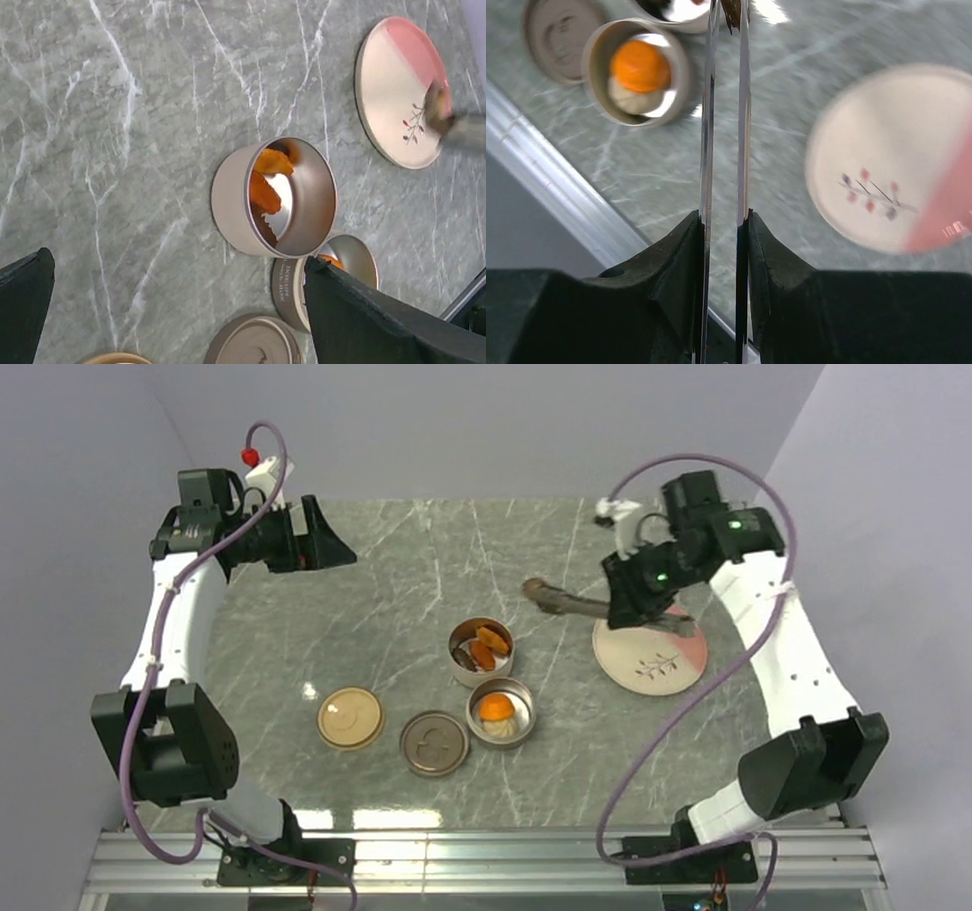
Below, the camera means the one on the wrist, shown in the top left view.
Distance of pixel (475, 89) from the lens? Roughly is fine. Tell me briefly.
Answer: About 31in from the camera.
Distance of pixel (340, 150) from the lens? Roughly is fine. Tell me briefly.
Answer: About 22in from the camera.
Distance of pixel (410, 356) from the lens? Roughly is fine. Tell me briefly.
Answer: About 3in from the camera.
